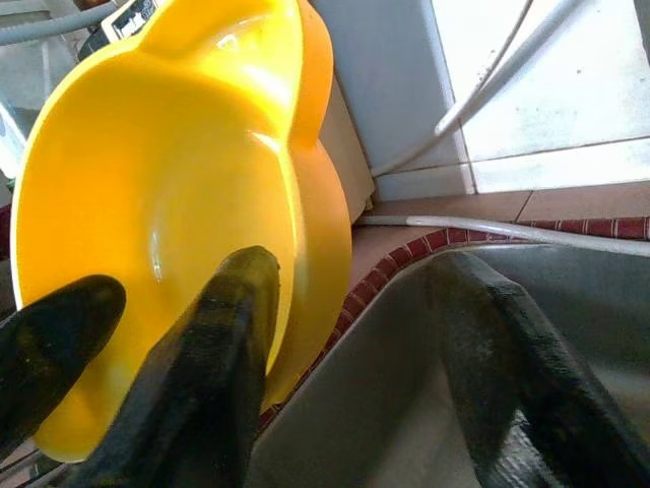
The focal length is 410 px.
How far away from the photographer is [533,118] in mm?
361

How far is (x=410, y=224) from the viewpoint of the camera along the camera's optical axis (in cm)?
41.2

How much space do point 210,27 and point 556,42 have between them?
0.323 m

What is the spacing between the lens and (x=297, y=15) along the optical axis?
84 millimetres

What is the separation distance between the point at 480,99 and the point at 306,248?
0.359 meters

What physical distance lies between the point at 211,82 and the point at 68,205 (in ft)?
0.222

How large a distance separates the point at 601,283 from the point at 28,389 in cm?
35.0

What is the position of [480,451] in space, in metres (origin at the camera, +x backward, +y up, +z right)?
(-0.068, -0.036, 0.027)

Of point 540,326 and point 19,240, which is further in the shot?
point 19,240

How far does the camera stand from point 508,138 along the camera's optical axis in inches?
15.10

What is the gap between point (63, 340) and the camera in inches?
5.06

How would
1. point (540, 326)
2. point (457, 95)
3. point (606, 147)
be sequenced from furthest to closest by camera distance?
point (457, 95), point (606, 147), point (540, 326)

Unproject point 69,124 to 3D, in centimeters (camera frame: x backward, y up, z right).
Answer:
(-12.9, 3.6, -8.0)

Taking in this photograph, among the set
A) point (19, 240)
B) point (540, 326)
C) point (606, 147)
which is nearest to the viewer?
point (540, 326)

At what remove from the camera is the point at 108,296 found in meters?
0.143

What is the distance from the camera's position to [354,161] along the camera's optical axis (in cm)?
46.8

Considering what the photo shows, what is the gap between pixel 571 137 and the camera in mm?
351

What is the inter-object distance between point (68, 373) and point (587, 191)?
389 millimetres

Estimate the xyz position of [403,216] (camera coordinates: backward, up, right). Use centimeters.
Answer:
(-44.0, 2.5, 8.9)

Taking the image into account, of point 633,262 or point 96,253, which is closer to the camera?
point 96,253

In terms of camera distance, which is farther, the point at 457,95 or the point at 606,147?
the point at 457,95

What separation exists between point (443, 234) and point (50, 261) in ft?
1.049

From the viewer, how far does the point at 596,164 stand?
1.150ft
